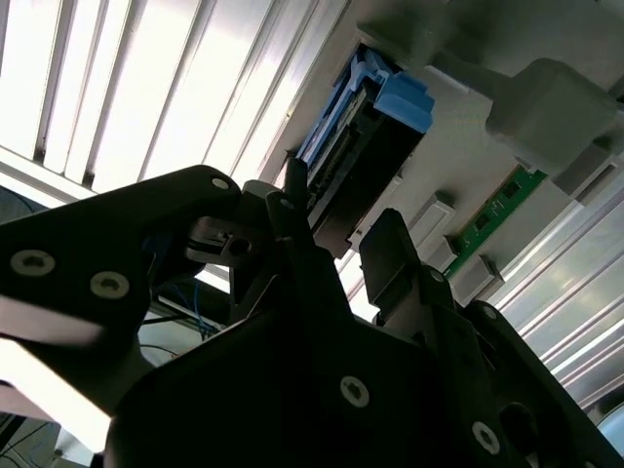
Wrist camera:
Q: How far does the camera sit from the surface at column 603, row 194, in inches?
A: It's roughly 11.2 in from the lens.
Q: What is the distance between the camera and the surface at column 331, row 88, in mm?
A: 258 mm.
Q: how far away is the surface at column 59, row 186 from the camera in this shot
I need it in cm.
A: I'd say 31.6 cm.
